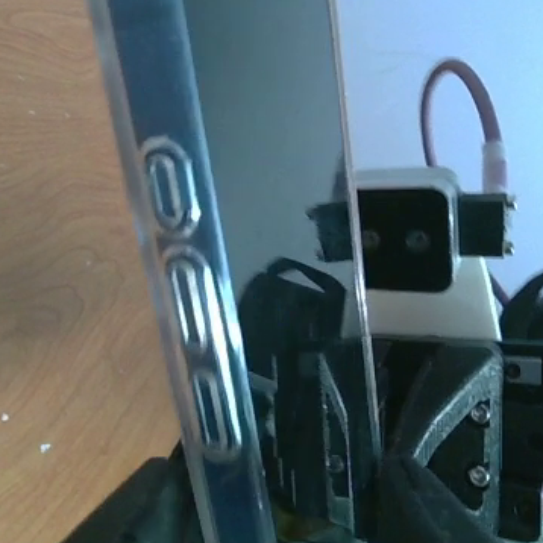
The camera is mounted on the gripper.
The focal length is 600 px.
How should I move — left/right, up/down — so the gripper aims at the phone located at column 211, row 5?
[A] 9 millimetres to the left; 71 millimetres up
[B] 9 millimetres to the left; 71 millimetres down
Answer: A
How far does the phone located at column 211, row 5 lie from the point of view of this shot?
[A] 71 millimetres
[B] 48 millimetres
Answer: A
